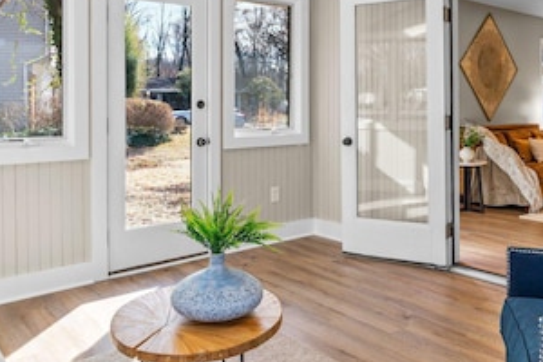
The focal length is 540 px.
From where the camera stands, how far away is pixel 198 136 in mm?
4219

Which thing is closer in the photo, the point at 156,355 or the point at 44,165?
the point at 156,355

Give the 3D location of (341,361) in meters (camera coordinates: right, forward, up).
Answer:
(0.33, 2.62, -0.80)

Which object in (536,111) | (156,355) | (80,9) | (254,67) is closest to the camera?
(156,355)

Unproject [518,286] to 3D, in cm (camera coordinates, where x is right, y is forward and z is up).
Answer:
(91, 198, -38)

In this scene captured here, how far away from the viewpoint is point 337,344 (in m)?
2.79

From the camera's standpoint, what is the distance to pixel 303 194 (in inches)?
194

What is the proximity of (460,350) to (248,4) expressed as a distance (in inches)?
122

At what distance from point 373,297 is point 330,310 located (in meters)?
0.33

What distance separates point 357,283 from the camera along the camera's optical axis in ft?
12.0

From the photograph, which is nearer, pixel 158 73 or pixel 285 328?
pixel 285 328

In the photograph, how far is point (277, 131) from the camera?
15.6 feet

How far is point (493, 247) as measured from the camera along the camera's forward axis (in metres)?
4.31

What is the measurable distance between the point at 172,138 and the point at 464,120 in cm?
374

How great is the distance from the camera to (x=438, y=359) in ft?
8.48

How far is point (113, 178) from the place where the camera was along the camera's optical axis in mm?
3888

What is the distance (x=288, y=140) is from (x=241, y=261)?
1.10 metres

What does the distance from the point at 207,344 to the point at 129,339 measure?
0.25 metres

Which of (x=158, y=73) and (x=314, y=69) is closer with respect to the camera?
(x=158, y=73)

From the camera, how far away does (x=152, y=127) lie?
159 inches

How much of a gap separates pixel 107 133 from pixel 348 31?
1.93 m

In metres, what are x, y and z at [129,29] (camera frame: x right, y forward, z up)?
(-0.99, 3.83, 1.07)

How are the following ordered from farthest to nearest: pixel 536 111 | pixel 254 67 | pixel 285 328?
pixel 536 111 → pixel 254 67 → pixel 285 328
